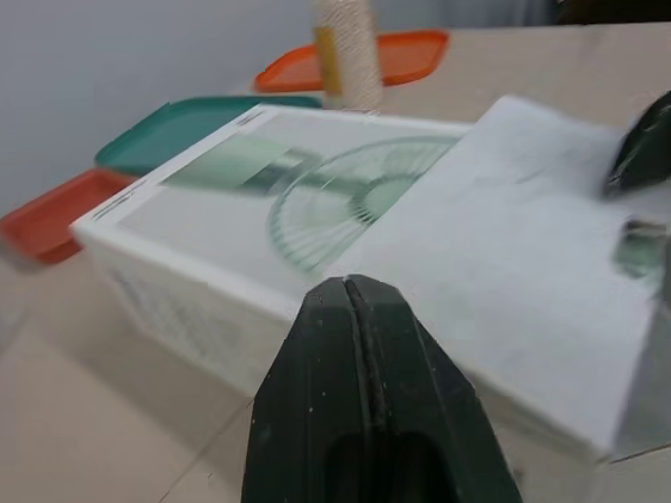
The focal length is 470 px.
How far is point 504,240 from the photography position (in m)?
0.151

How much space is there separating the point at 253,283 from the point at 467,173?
0.308 feet

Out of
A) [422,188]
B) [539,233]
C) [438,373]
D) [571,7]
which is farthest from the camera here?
[571,7]

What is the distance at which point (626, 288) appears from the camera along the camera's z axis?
0.129 m

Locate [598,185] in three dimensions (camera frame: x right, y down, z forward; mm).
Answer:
(94, -23, 170)

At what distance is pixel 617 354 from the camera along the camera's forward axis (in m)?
0.111

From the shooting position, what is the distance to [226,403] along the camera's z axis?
0.241 metres

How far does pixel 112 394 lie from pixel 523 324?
232 mm

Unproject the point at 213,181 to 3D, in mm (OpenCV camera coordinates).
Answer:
(-62, -36, 241)

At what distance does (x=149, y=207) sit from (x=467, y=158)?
0.502ft

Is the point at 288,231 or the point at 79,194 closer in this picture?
the point at 288,231

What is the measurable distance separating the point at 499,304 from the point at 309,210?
0.332 ft

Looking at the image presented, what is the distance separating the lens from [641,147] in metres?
0.165

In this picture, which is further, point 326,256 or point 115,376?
point 115,376

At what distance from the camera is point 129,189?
0.826 ft

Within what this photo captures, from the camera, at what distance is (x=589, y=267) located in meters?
0.137

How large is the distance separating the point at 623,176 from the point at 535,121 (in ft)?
0.186

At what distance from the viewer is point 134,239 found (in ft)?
0.704

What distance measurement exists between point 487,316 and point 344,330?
0.065m

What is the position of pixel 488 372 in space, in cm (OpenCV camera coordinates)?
(3.7, 2.9, 11.3)

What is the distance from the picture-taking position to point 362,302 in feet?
0.258

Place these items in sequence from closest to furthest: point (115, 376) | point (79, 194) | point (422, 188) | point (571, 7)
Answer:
1. point (422, 188)
2. point (115, 376)
3. point (79, 194)
4. point (571, 7)

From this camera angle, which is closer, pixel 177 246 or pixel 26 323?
pixel 177 246
